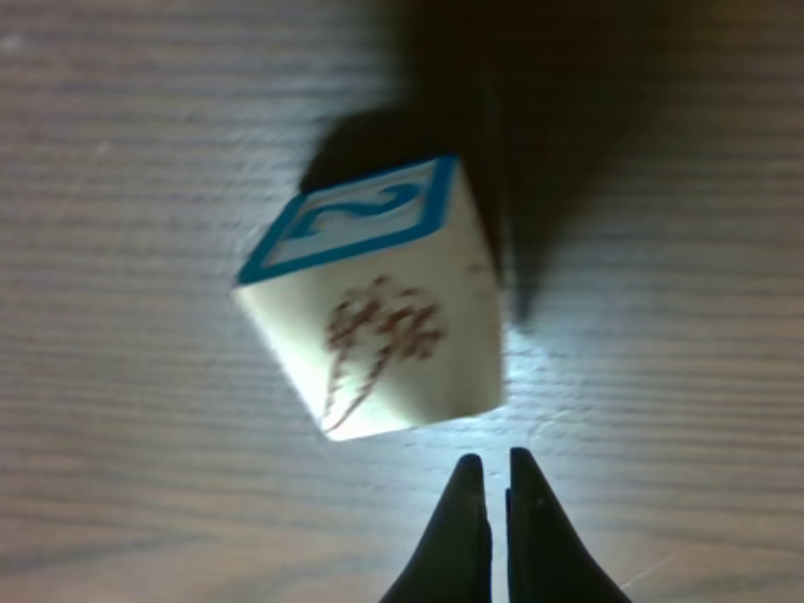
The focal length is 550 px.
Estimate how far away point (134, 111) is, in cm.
8.8
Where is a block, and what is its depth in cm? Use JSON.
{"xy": [369, 295], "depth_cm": 7.0}
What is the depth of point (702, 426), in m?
0.121
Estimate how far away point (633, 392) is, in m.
0.117
